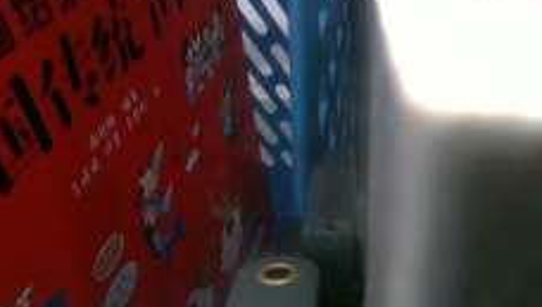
the point at (284, 10) distance from lens:
202 millimetres
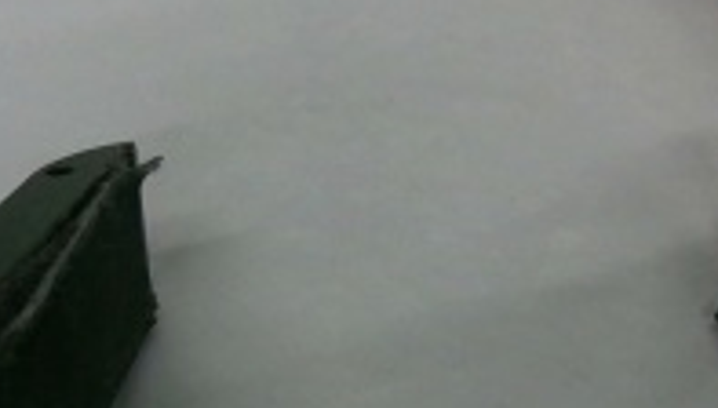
the point at (231, 384) distance from lens:
104 millimetres
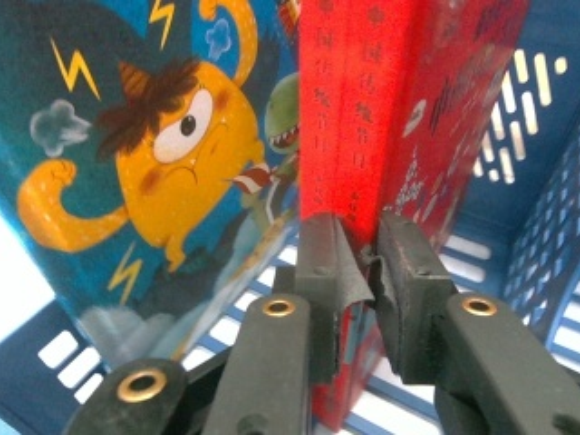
the point at (285, 133) distance from lens:
229 millimetres
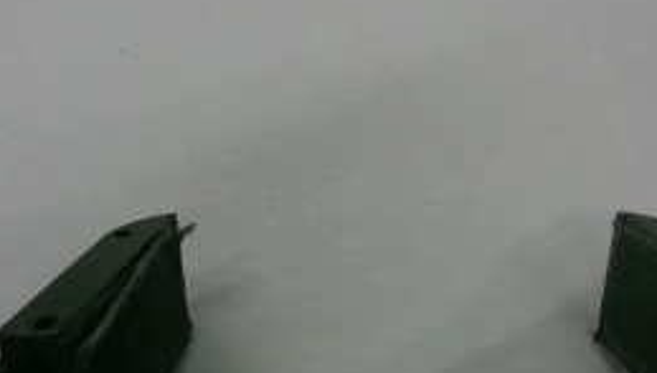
the point at (234, 252) distance from lens:
113 millimetres
